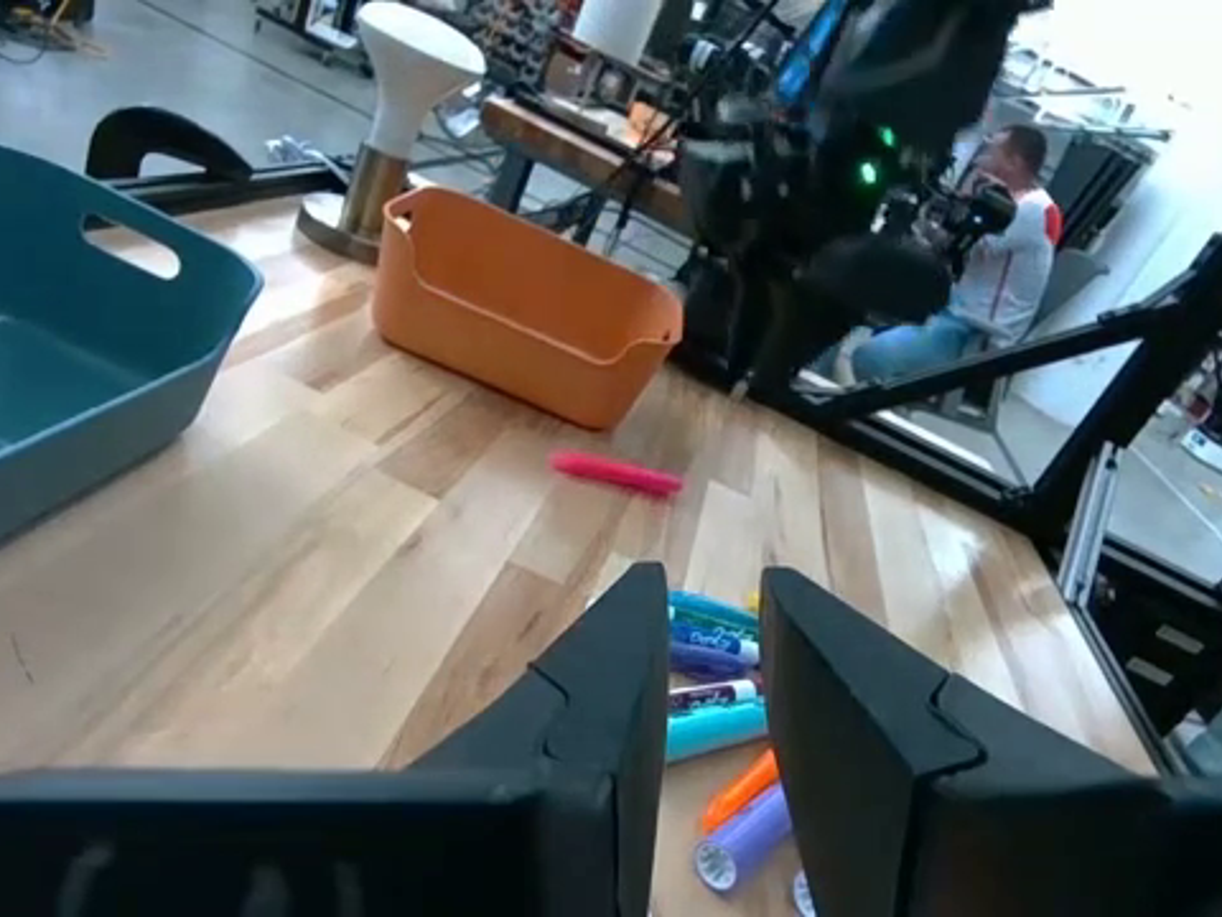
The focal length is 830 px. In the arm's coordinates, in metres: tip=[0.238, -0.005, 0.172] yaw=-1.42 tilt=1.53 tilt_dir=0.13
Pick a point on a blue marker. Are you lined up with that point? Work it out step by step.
Blue marker: pixel (688, 635)
Where the gripper would land if it went straight down: below the picture
Error right in the picture ~ 0.078 m
Error up in the picture ~ 0.240 m
Picture right, in the arm's axes = (cos(yaw), sin(yaw)) = (cos(-1.42), sin(-1.42)) = (0.150, -0.989)
Picture up, in the arm's axes = (-sin(yaw), cos(yaw)) = (0.989, 0.150)
Move = error right * picture right + error up * picture up = 0.078 * (0.150, -0.989) + 0.240 * (0.989, 0.150) = (0.249, -0.041) m
Target = tip + move = (0.238, -0.005) + (0.249, -0.041) = (0.487, -0.046) m
Length of the move = sqrt(0.249**2 + (-0.041)**2) = 0.252 m
Lined up (within 0.02 m)? 0.252 >= 0.02, so no
